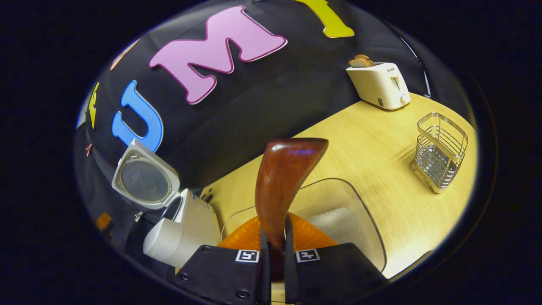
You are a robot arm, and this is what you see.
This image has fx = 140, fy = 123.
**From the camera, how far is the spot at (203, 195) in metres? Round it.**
0.62m.

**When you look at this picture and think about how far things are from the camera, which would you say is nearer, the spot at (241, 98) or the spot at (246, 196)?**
The spot at (241, 98).

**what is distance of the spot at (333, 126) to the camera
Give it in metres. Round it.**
0.43m.

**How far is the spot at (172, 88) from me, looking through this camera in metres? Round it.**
0.28m.

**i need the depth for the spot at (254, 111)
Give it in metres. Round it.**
0.40m.

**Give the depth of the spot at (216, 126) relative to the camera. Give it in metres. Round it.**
0.41m.

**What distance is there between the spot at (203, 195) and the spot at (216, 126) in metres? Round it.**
0.44m.

